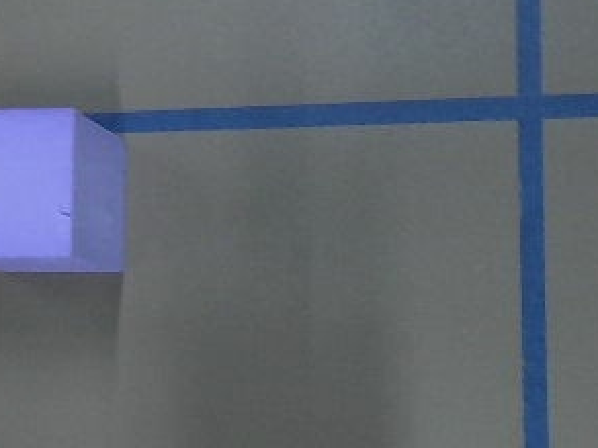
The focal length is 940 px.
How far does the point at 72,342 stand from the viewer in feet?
1.407

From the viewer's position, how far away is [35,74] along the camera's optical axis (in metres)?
0.451

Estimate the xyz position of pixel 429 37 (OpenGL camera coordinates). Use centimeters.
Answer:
(5.7, 8.2, -42.3)

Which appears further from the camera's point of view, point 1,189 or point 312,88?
point 312,88

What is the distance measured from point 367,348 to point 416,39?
0.138 m

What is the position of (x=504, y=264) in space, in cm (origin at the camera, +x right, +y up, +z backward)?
(8.8, -1.8, -40.3)

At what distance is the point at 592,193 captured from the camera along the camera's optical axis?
40.2 centimetres

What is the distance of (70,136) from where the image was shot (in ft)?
1.244

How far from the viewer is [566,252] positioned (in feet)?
1.312

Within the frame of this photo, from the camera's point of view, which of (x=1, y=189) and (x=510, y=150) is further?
(x=510, y=150)

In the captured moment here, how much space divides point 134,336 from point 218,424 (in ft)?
0.182

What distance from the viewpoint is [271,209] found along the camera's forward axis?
0.423 metres

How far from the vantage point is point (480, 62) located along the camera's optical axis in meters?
0.418

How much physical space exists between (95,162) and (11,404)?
0.121 m

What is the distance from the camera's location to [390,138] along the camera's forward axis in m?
0.419

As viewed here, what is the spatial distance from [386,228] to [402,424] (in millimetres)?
85

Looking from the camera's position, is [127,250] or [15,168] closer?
[15,168]

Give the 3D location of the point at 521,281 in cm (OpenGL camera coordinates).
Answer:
(9.4, -2.4, -40.1)

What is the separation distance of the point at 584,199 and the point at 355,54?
0.119 meters

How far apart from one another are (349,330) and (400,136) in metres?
0.088

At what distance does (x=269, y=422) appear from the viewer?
0.409 meters
